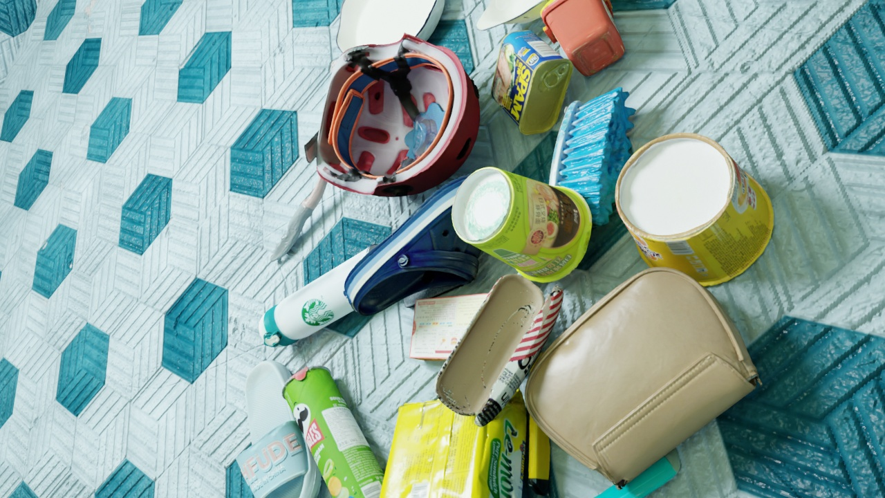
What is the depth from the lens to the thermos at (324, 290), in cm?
89.3
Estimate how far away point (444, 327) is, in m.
0.74
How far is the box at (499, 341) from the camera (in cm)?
65.3
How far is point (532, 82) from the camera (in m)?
0.76
